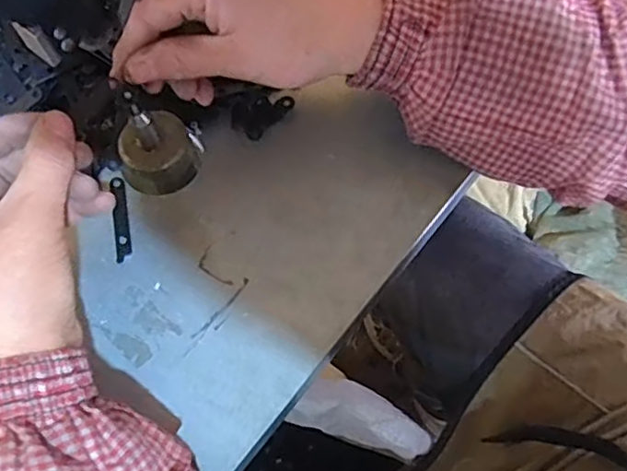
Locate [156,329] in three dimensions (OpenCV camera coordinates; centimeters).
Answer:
(-8.4, 5.0, 32.3)

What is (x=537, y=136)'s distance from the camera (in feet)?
1.030

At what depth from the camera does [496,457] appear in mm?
517

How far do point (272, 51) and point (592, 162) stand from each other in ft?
0.570

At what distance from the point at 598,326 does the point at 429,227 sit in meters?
0.246

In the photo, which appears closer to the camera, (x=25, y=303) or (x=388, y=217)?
(x=25, y=303)

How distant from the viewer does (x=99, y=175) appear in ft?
1.172

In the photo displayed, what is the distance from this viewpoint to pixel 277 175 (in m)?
0.356

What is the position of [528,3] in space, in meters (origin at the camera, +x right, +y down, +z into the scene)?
(0.103, -0.112, 0.292)

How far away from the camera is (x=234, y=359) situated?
0.316 metres

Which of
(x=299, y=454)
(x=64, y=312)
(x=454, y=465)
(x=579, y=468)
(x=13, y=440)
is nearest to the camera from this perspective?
(x=13, y=440)

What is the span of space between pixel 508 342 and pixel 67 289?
378 mm

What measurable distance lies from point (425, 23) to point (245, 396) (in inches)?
8.10

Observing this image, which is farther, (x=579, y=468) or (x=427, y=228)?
(x=579, y=468)

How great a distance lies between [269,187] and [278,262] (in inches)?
1.83

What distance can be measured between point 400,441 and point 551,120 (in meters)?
0.331

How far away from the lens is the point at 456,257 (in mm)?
536

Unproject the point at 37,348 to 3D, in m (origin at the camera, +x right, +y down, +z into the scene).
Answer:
(-0.112, 0.046, 0.244)

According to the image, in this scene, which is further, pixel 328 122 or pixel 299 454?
pixel 299 454

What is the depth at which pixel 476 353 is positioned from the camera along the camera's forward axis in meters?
0.525

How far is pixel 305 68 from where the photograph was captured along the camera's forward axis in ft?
0.978

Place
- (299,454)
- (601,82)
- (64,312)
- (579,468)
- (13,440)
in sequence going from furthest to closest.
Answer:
(299,454), (579,468), (601,82), (64,312), (13,440)

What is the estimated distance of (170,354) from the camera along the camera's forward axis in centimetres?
31.8
